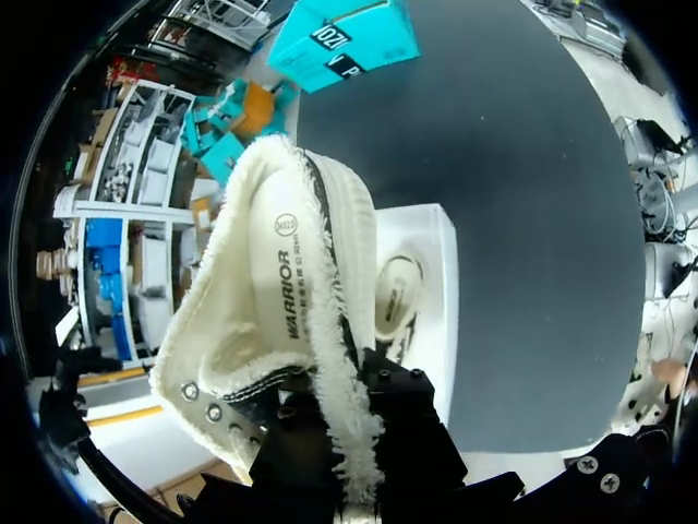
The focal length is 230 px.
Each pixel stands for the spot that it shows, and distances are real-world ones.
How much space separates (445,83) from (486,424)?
597 millimetres

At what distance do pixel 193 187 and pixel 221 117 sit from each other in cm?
80.8

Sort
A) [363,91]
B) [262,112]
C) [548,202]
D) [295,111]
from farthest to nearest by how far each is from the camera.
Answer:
[295,111] > [262,112] > [363,91] > [548,202]

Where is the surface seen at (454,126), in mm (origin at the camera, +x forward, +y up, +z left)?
(299, 232, -160)

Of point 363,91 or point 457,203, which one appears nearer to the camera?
point 457,203

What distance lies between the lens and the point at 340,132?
0.41m

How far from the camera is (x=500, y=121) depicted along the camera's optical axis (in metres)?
0.26

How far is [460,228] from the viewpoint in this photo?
30.5cm

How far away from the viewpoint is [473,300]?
29.6cm

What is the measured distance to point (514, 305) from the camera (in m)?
0.27

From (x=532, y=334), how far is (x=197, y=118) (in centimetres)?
193.8

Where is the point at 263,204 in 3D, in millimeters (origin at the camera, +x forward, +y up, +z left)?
(100, 30, 43)

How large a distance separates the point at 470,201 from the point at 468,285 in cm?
12.2

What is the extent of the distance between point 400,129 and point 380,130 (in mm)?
40

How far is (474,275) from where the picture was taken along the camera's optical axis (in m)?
0.30

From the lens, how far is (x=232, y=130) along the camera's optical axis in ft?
3.94

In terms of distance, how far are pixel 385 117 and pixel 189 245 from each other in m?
2.09

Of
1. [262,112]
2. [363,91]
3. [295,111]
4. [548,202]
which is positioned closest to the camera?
[548,202]

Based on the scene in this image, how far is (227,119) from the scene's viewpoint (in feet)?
3.63

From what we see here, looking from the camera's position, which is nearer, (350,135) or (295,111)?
(350,135)

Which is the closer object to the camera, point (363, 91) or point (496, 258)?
point (496, 258)

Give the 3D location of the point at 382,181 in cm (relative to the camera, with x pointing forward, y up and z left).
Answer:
(36.6, 14.5, -4.4)

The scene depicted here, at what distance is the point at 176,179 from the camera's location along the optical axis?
4.562ft
